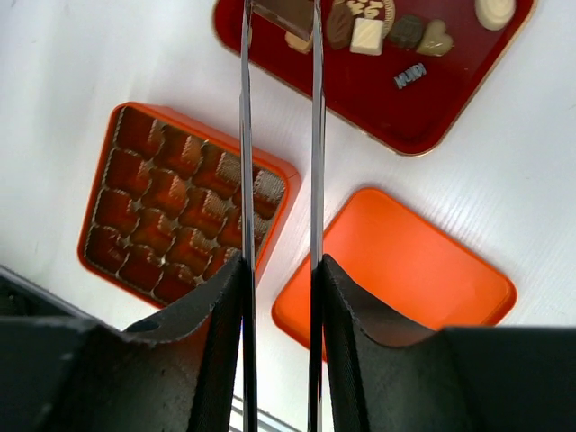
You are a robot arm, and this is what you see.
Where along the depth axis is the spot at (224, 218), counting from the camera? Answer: The depth is 33.7 cm.
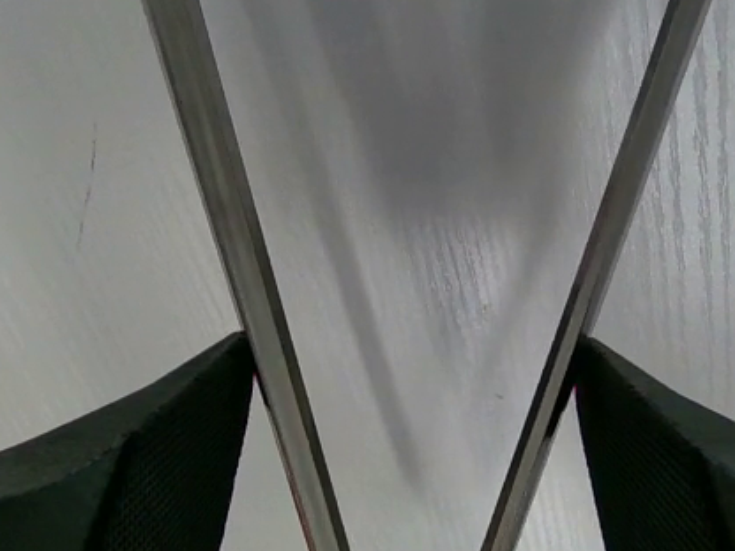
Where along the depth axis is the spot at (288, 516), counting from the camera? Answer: The depth is 23.2 cm.
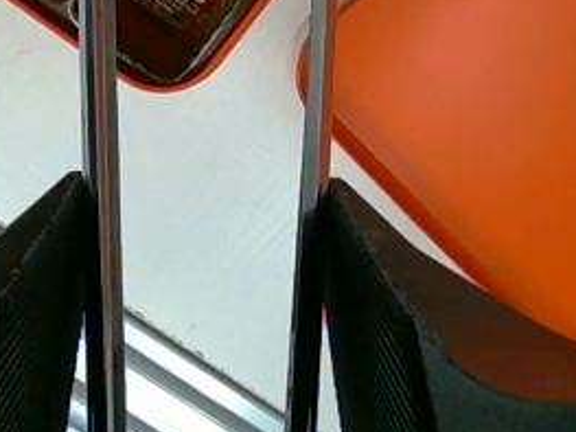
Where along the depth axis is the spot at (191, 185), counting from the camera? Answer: The depth is 34.5 cm.
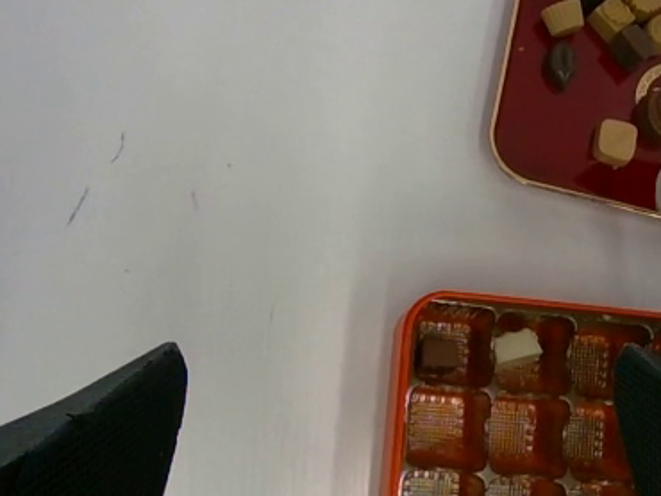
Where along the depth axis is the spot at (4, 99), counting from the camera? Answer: The depth is 43.0 cm.
